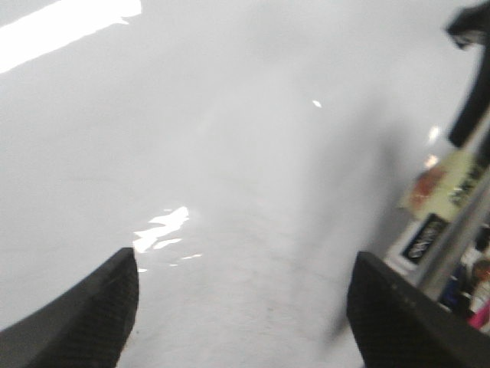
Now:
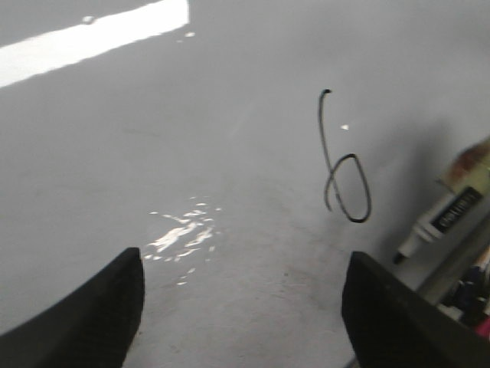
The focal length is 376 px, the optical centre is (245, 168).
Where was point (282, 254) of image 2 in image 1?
[265, 288]
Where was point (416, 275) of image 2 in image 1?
hidden
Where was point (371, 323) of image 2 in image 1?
on the gripper
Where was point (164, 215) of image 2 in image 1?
hidden
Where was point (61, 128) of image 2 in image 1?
out of view
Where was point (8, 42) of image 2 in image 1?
out of view
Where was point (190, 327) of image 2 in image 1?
out of view
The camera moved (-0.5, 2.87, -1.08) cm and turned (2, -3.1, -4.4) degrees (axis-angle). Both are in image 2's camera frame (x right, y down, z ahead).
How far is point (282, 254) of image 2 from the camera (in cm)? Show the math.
Match in image 1: (265, 288)
Lens distortion: small
Without the rotation = (265, 288) rotated by (-2, 3.1, 4.4) degrees = (276, 305)
Shift in y = 305 - 254 = 51 px
Pixels from centre = 305 - 168 = 137 px
Depth = (focal length * move down - pixels from centre * move ahead) / shift = (376 * 2.87 - 137 * (-1.08)) / 51 = (1079.12 - (-147.96)) / 51 = 1227.08 / 51 = 24.1 cm
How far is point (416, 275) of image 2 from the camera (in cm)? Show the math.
Match in image 1: hidden, so can't triangulate
Estimated depth: about 28.4 cm
